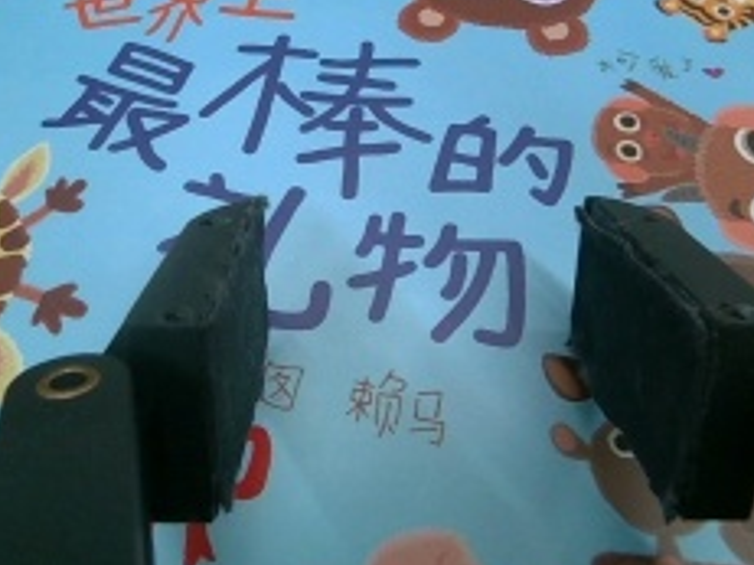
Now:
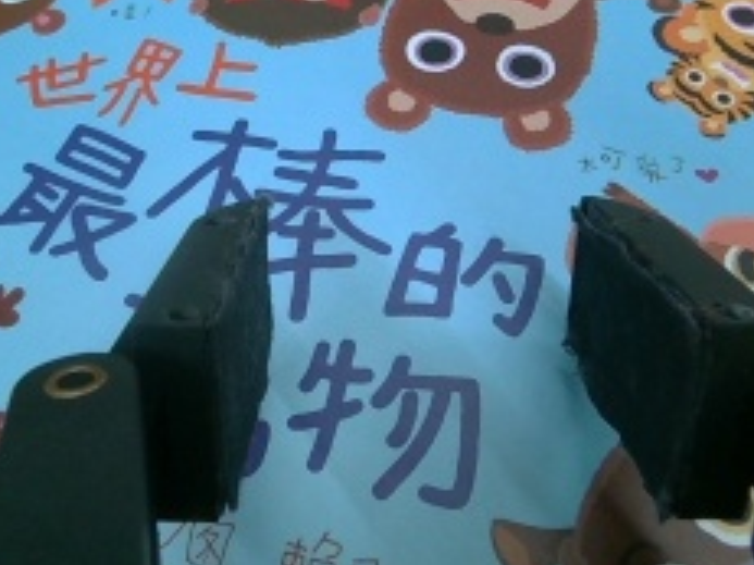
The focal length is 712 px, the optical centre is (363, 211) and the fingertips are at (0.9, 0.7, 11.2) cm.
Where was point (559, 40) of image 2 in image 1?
out of view
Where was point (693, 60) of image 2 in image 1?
out of view
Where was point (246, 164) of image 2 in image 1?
[290, 72]
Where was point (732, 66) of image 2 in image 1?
out of view
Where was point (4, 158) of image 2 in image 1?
[57, 71]
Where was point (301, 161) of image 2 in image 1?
[342, 68]
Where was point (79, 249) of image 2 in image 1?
[137, 146]
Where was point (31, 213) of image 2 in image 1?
[87, 117]
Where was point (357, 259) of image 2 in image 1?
[401, 147]
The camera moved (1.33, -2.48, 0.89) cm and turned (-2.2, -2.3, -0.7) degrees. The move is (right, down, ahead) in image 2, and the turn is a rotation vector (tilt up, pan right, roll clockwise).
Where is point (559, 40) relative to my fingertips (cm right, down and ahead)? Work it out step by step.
In image 1: out of view, so can't triangulate
Depth by eye ~ 14.3 cm
Right of the camera = (x - centre x) * depth / focal length = (559 - 363) * 14.3 / 712 = 3.9 cm
Down from the camera = (y - centre y) * depth / focal length = (40 - 211) * 14.3 / 712 = -3.4 cm
Offset = (right, down, depth) - fingertips = (3.9, -3.4, 14.3) - (0.9, 0.7, 11.2) = (3.0, -4.1, 3.1) cm
Between the fingers? no
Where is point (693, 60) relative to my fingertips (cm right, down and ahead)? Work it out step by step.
In image 1: out of view, so can't triangulate
Depth by eye ~ 13.8 cm
Right of the camera = (x - centre x) * depth / focal length = (693 - 363) * 13.8 / 712 = 6.4 cm
Down from the camera = (y - centre y) * depth / focal length = (60 - 211) * 13.8 / 712 = -2.9 cm
Offset = (right, down, depth) - fingertips = (6.4, -2.9, 13.8) - (0.9, 0.7, 11.2) = (5.5, -3.6, 2.6) cm
Between the fingers? no
